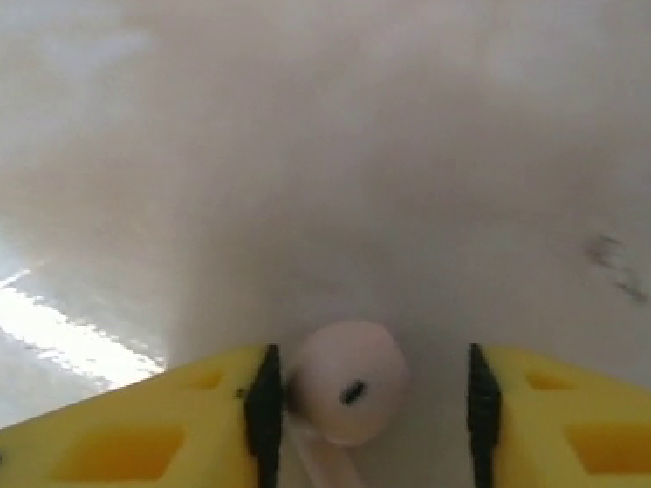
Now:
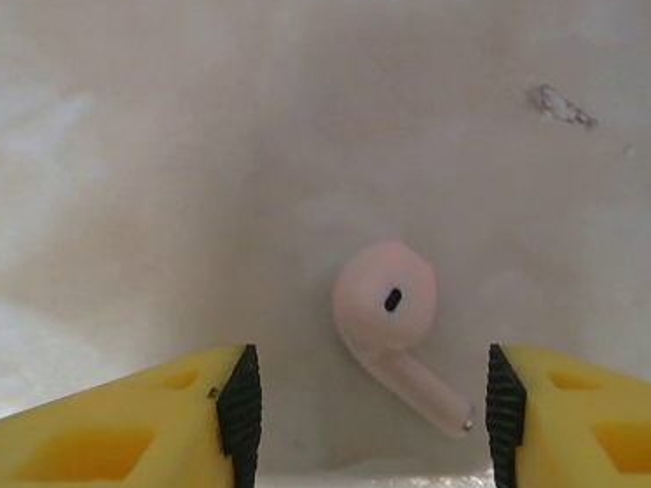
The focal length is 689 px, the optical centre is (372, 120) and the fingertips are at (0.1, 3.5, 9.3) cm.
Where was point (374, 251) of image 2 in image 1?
[356, 327]
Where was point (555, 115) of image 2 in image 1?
[608, 274]
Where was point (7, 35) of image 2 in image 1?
out of view
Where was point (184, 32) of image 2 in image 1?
[272, 14]
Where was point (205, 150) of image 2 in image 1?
[239, 143]
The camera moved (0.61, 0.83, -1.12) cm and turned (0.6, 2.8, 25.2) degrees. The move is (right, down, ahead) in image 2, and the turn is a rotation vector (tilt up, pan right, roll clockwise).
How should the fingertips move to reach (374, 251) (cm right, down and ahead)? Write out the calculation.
Match in image 1: (356, 327)
Lens distortion: small
Corrected for the turn = (356, 327) rotated by (-0.6, -2.8, -25.2) degrees = (415, 329)
Disparity in y = 329 − 251 = 78 px
Pixels from centre = 329 − 120 = 209 px
Depth = (focal length × move down − pixels from centre × move ahead) ÷ disparity = (689 × 0.83 − 209 × (-1.12)) ÷ 78 = (571.87 − (-234.08)) ÷ 78 = 805.95 ÷ 78 = 10.3 cm
Right of the camera = (x − centre x) × depth ÷ focal length = (374 − 372) × 10.3 ÷ 689 = 0.0 cm
Down from the camera = (y − centre y) × depth ÷ focal length = (251 − 120) × 10.3 ÷ 689 = 2.0 cm
From the fingertips = (right, down, depth) − fingertips = (0.0, 2.0, 10.3) − (0.1, 3.5, 9.3) = (-0.1, -1.5, 1.0) cm
Between the fingers? no
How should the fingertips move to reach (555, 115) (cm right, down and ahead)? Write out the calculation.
Match in image 1: (608, 274)
Lens distortion: small
Corrected for the turn = (608, 274) rotated by (-0.6, -2.8, -25.2) degrees = (616, 172)
Disparity in x = 616 − 555 = 61 px
Pixels from centre = 616 − 372 = 244 px
Depth = (focal length × move right − pixels from centre × move ahead) ÷ disparity = (689 × 0.61 − 244 × (-1.12)) ÷ 61 = (420.29 − (-273.28)) ÷ 61 = 693.57 ÷ 61 = 11.4 cm
Right of the camera = (x − centre x) × depth ÷ focal length = (555 − 372) × 11.4 ÷ 689 = 3.0 cm
Down from the camera = (y − centre y) × depth ÷ focal length = (115 − 120) × 11.4 ÷ 689 = -0.1 cm
From the fingertips = (right, down, depth) − fingertips = (3.0, -0.1, 11.4) − (0.1, 3.5, 9.3) = (2.9, -3.6, 2.1) cm
Between the fingers? no
